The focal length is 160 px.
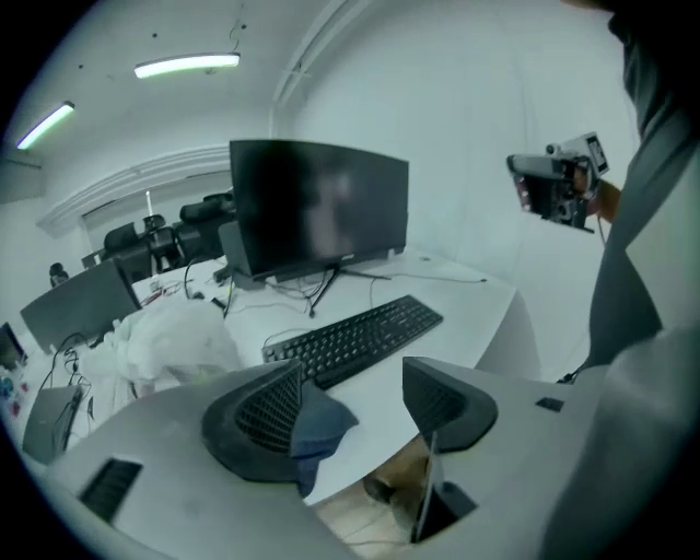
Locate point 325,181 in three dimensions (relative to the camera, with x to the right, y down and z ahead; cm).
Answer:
(-7.7, -28.2, 42.9)

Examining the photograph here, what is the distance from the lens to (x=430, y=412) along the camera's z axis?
0.062 meters

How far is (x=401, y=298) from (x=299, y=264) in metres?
0.326

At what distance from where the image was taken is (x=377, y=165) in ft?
1.656

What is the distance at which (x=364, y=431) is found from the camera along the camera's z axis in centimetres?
20.2

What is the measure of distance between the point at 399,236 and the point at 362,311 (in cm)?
38.9

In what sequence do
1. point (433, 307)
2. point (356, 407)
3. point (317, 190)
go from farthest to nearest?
point (433, 307) > point (317, 190) > point (356, 407)

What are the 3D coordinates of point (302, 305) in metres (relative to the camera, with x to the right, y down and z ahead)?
(-0.154, 0.082, 0.494)

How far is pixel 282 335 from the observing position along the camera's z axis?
0.385 m

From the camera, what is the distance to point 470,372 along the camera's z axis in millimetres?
56

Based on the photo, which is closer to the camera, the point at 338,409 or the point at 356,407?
the point at 338,409

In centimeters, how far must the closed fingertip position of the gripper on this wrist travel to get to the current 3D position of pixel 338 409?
16.7

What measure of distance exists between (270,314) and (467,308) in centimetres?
61.7

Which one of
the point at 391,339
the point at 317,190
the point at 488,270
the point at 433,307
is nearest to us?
the point at 391,339

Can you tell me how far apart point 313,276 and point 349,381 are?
45.7 cm

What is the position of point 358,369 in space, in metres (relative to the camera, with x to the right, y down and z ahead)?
(0.011, 0.172, 0.293)

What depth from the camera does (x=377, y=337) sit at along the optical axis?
0.353m

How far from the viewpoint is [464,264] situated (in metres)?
0.814

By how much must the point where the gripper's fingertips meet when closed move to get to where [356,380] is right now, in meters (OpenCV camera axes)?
(-0.001, 0.138, 0.176)

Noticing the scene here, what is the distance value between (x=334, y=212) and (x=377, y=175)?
219 mm

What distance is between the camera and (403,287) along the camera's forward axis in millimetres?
599

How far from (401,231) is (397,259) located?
20.4 cm

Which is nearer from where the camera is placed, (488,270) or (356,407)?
(356,407)

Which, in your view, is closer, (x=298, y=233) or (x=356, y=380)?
(x=356, y=380)

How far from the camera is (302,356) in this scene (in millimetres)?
304

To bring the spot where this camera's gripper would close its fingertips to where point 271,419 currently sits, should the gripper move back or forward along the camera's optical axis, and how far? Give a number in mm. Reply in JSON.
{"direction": "back", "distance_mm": 55}

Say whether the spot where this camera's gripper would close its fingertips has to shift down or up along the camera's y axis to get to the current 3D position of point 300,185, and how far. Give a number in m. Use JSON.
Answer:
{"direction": "up", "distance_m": 0.305}
